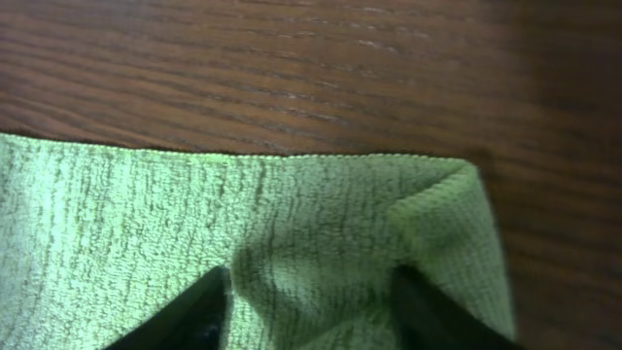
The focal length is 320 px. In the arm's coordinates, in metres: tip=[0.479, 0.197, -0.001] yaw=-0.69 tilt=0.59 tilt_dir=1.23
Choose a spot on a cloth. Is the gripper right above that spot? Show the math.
Cloth: pixel (123, 219)
Spot straight below the gripper: (308, 287)
Offset right in the picture ≈ -0.074 m
Offset up in the picture ≈ 0.021 m
Picture right, in the arm's axes = (cos(yaw), sin(yaw)) = (cos(-0.69), sin(-0.69)) = (0.771, -0.637)
Picture up, in the arm's axes = (-sin(yaw), cos(yaw)) = (0.637, 0.771)
Move = offset right × picture right + offset up × picture up = -0.074 × (0.771, -0.637) + 0.021 × (0.637, 0.771) = (-0.044, 0.063) m
Target = tip + move = (0.479, 0.197) + (-0.044, 0.063) = (0.435, 0.260) m
Length of the move = √((-0.044)² + 0.063²) = 0.077 m
Lined up (within 0.02 m)? 0.077 ≥ 0.02, so no
